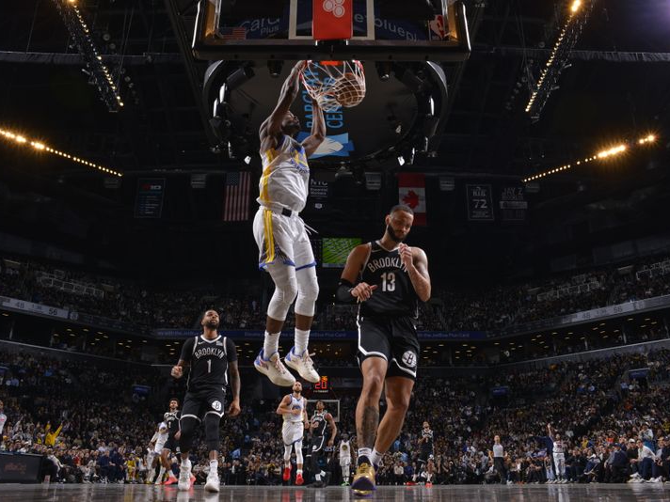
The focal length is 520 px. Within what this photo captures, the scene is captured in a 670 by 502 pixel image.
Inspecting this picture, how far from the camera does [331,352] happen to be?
38031 mm

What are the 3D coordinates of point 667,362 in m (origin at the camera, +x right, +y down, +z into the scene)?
(17.60, 5.90, 27.69)

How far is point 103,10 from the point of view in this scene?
19938mm

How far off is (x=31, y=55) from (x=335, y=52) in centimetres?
1978

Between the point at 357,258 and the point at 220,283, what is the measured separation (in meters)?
38.7

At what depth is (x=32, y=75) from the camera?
2431 cm

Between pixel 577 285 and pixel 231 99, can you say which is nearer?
pixel 231 99

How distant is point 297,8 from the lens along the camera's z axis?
5.33m

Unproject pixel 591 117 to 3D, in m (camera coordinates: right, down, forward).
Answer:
(13.22, -6.86, 26.97)

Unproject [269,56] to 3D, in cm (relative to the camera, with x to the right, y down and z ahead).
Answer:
(-62, -185, 497)

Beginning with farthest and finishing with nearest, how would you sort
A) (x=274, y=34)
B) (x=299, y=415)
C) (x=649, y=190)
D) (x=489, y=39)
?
(x=649, y=190)
(x=489, y=39)
(x=299, y=415)
(x=274, y=34)

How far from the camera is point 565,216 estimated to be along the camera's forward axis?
38.9 m

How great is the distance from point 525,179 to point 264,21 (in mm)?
24315

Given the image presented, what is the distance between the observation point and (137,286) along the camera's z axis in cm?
4094

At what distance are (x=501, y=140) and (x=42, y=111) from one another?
23.7 meters

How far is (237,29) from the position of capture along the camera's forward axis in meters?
6.15

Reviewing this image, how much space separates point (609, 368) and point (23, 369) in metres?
32.7

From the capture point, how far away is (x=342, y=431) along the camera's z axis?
2853 cm

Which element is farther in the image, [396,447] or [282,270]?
[396,447]

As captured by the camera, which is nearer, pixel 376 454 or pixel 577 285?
pixel 376 454

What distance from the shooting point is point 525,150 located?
30250 millimetres

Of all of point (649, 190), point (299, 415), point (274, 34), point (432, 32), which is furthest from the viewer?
point (649, 190)

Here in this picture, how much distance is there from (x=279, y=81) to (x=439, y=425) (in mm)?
24673
